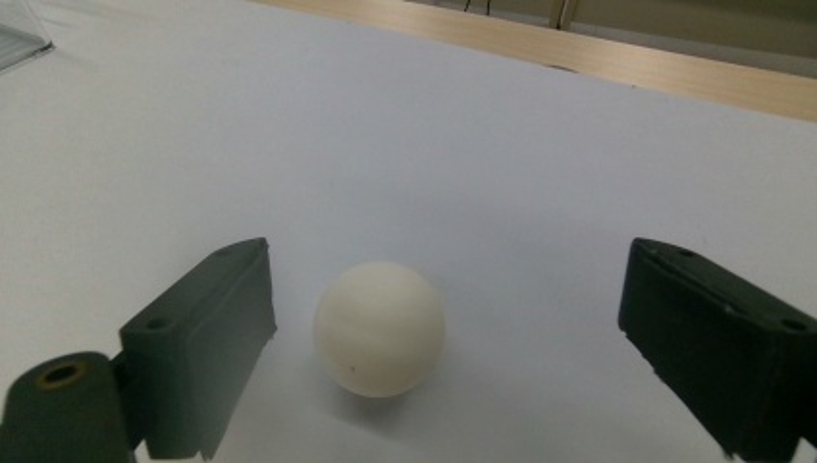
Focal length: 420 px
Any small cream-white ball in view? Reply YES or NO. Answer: YES.
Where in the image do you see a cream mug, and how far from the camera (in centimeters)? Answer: I don't see the cream mug anywhere in the frame.
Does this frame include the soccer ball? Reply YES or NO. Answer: NO.
